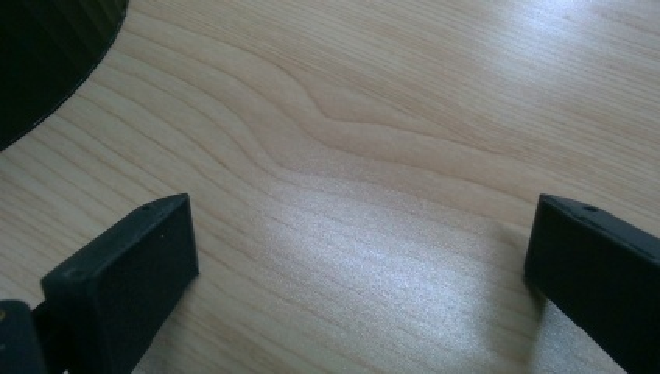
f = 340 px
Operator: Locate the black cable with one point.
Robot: I can't tell, because I don't see any black cable.
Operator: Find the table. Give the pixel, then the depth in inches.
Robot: (374,141), 4.8 inches
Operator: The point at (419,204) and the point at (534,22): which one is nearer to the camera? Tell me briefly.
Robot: That would be the point at (419,204).
